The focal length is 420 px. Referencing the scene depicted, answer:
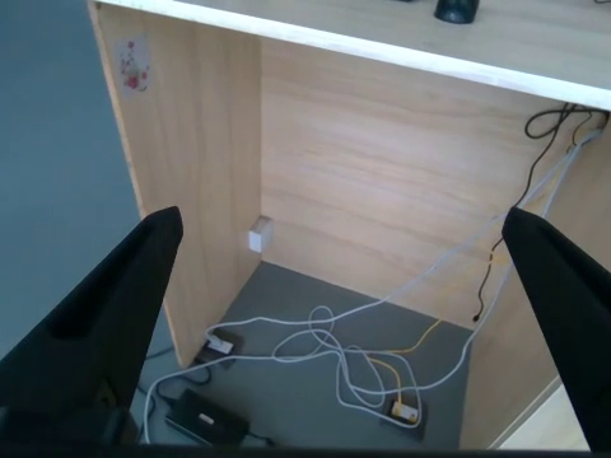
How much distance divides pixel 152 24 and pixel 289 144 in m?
0.50

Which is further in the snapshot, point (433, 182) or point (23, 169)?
point (23, 169)

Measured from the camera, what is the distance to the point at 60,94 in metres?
2.12

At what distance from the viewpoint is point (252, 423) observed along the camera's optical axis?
1083mm

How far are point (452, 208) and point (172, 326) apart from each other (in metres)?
0.75

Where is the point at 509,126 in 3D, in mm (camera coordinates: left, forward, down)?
(-432, 888, -217)

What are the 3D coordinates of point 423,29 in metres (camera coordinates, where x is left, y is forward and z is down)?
(-0.134, 0.480, -0.226)

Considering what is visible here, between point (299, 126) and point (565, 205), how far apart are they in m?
0.62

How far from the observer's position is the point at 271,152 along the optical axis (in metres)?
1.15

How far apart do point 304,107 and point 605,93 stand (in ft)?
2.37

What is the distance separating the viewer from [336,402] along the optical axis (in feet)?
3.69

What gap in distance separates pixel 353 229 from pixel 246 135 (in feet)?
1.32

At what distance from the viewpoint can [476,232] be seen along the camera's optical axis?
107.9cm

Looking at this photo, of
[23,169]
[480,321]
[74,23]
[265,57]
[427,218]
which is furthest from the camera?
[74,23]

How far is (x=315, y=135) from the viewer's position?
1.06m

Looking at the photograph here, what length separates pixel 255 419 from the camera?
1091 millimetres

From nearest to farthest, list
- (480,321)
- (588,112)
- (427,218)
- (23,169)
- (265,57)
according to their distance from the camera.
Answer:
(588,112) → (265,57) → (427,218) → (480,321) → (23,169)

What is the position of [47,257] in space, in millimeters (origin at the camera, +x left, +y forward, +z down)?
(891, 1475, 100)

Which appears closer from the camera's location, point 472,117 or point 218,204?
point 472,117

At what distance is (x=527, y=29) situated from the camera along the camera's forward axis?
519mm

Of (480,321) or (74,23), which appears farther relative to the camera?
(74,23)

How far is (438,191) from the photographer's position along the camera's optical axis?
104.4cm

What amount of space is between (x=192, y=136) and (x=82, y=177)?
113.1 cm
